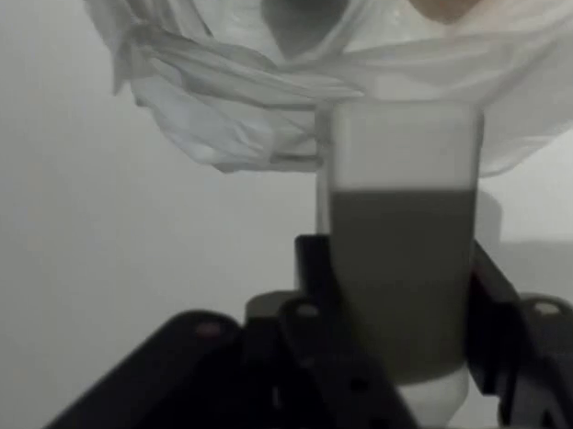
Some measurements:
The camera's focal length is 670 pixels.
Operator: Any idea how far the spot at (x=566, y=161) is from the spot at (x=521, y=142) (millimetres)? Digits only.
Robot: 28
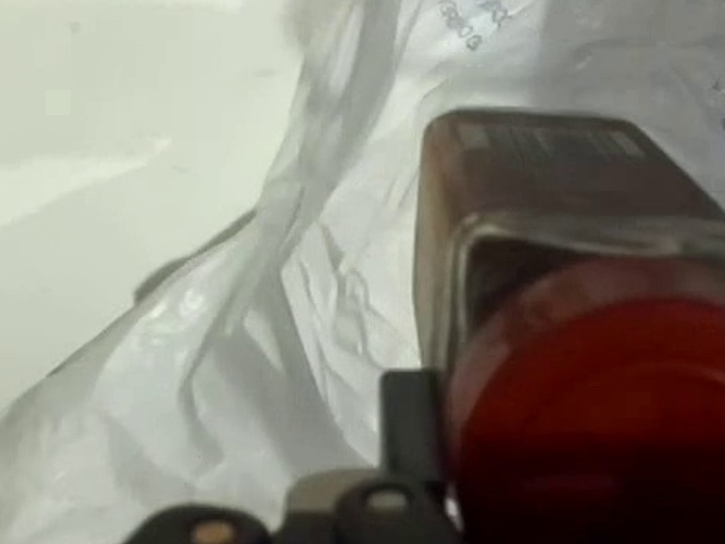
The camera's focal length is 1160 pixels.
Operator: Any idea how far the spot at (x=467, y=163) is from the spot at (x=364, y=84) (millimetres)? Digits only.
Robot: 209
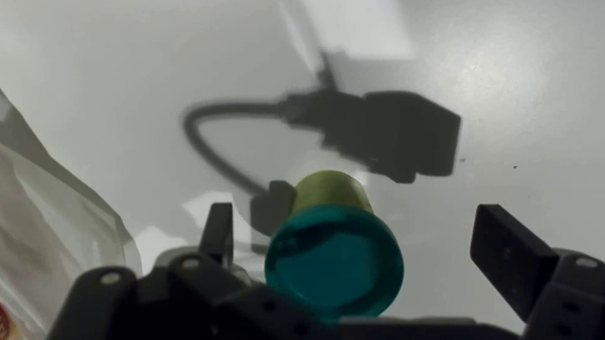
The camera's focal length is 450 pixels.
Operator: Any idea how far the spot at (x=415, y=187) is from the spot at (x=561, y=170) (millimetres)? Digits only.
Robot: 64
